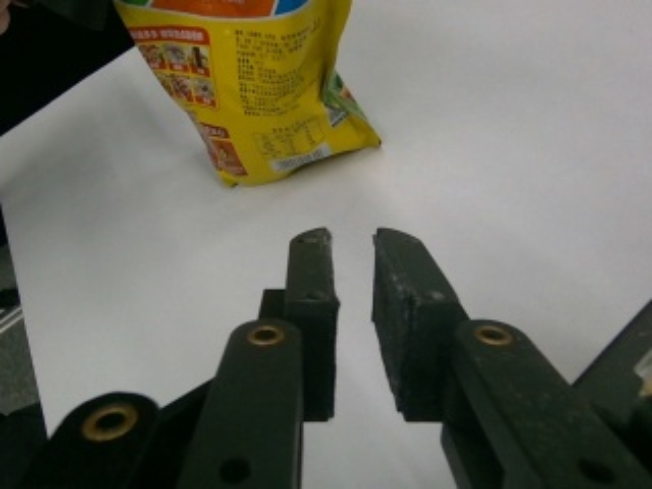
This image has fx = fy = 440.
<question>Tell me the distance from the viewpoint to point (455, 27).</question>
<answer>11.3 in</answer>
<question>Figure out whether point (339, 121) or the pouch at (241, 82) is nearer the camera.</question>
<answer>the pouch at (241, 82)</answer>
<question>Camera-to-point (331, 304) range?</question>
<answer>3.0 in</answer>
